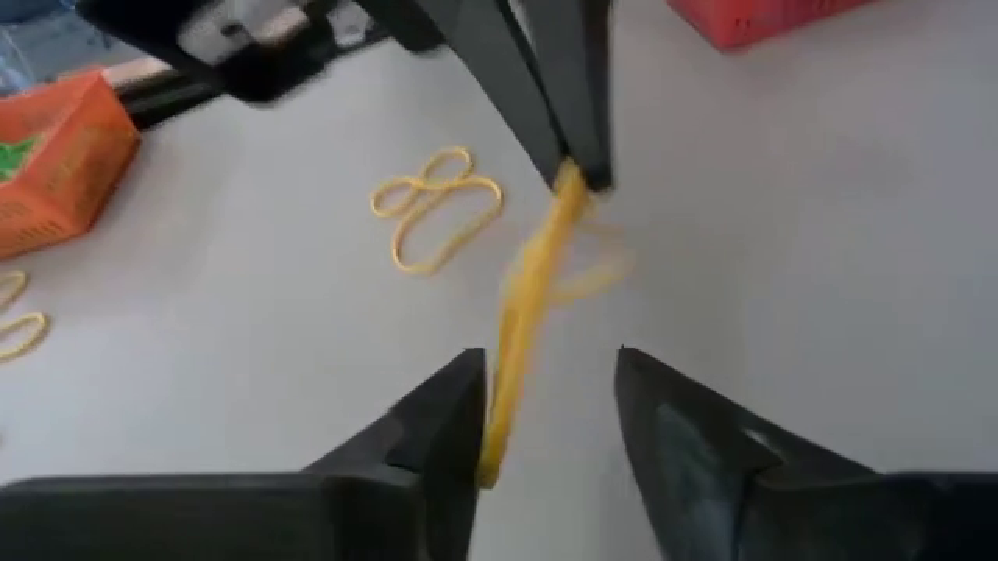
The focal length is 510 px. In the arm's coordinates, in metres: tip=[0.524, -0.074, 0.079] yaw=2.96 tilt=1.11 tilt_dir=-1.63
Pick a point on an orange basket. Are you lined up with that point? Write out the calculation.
Orange basket: pixel (67, 114)
Going straight down, the gripper lands at: (591, 496)
Gap right in the picture ≈ -0.319 m
Gap up in the picture ≈ 0.260 m
Picture right, in the arm's axes = (cos(yaw), sin(yaw)) = (cos(2.96), sin(2.96)) = (-0.984, 0.181)
Picture up, in the arm's axes = (-sin(yaw), cos(yaw)) = (-0.181, -0.984)
Move = gap right × picture right + gap up × picture up = -0.319 × (-0.984, 0.181) + 0.260 × (-0.181, -0.984) = (0.267, -0.314) m
Target = tip + move = (0.524, -0.074) + (0.267, -0.314) = (0.791, -0.388) m
Distance to move = √(0.267² + (-0.314)²) = 0.412 m
Lined up (within 0.02 m)? 0.412 ≥ 0.02, so no
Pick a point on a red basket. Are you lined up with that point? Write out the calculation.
Red basket: pixel (736, 22)
Going straight down, the gripper lands at: (591, 496)
Gap right in the picture ≈ 0.111 m
Gap up in the picture ≈ 0.231 m
Picture right, in the arm's axes = (cos(yaw), sin(yaw)) = (cos(2.96), sin(2.96)) = (-0.984, 0.181)
Picture up, in the arm's axes = (-sin(yaw), cos(yaw)) = (-0.181, -0.984)
Move = gap right × picture right + gap up × picture up = 0.111 × (-0.984, 0.181) + 0.231 × (-0.181, -0.984) = (-0.151, -0.207) m
Target = tip + move = (0.524, -0.074) + (-0.151, -0.207) = (0.373, -0.281) m
Distance to move = √((-0.151)² + (-0.207)²) = 0.256 m
Lined up (within 0.02 m)? 0.256 ≥ 0.02, so no
